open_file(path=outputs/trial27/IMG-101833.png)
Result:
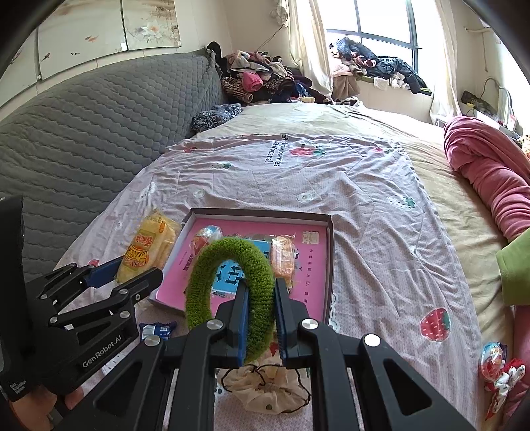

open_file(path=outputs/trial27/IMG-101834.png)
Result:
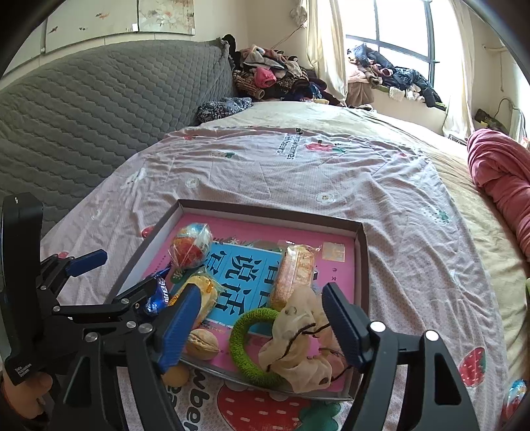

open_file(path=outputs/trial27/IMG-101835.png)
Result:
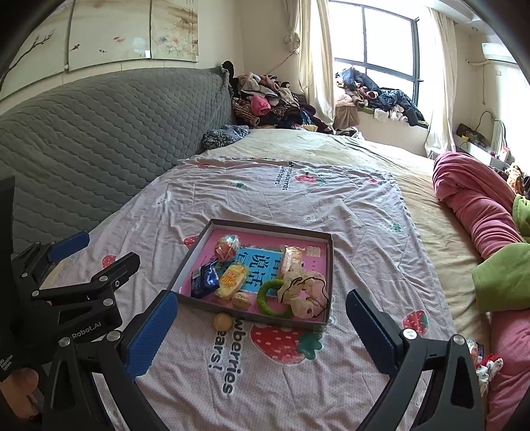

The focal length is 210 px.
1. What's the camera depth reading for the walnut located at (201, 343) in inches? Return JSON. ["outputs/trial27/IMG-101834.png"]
{"answer_in": 6.3}
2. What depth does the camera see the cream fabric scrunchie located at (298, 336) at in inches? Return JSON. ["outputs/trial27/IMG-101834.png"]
{"answer_in": 4.8}
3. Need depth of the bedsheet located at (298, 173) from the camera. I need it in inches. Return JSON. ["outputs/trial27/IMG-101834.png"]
{"answer_in": 16.5}
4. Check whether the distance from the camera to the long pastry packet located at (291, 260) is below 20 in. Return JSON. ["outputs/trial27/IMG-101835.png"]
{"answer": true}
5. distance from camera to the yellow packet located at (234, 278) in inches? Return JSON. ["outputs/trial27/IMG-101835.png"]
{"answer_in": 14.7}
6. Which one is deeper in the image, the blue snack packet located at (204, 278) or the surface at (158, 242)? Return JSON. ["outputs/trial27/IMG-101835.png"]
{"answer": "surface at (158, 242)"}
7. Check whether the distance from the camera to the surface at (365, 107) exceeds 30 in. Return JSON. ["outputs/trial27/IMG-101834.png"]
{"answer": true}
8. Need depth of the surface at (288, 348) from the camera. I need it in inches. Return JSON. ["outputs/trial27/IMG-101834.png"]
{"answer_in": 4.2}
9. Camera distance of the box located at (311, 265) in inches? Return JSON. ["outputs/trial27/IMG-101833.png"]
{"answer_in": 13.1}
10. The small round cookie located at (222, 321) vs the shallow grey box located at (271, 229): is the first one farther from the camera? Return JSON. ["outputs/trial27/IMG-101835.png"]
{"answer": false}
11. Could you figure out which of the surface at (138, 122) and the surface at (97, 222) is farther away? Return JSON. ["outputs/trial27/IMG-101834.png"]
{"answer": "surface at (138, 122)"}
